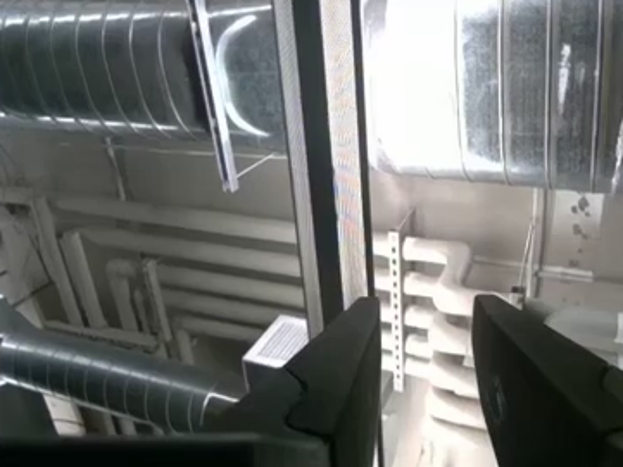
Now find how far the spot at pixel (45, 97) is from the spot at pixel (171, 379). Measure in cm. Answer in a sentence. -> The distance of the spot at pixel (171, 379) from the spot at pixel (45, 97) is about 136 cm.
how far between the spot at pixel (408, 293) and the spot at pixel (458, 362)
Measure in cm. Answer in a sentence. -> The spot at pixel (408, 293) and the spot at pixel (458, 362) sit about 33 cm from each other.
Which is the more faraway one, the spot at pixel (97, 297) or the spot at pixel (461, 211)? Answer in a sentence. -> Seen from the camera, of the spot at pixel (97, 297) and the spot at pixel (461, 211) the further one is the spot at pixel (97, 297).
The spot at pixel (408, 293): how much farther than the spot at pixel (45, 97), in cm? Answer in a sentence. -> The depth of the spot at pixel (408, 293) exceeds that of the spot at pixel (45, 97) by 58 cm.
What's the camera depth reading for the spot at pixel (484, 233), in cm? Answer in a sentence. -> Seen from the camera, the spot at pixel (484, 233) lies at a depth of 214 cm.
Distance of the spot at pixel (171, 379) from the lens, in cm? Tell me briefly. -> The depth of the spot at pixel (171, 379) is 249 cm.
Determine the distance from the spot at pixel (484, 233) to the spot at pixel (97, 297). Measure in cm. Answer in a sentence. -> A string stretched from the spot at pixel (484, 233) to the spot at pixel (97, 297) would measure 198 cm.
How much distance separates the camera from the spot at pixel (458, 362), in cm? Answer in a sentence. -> The distance from the camera to the spot at pixel (458, 362) is 193 cm.
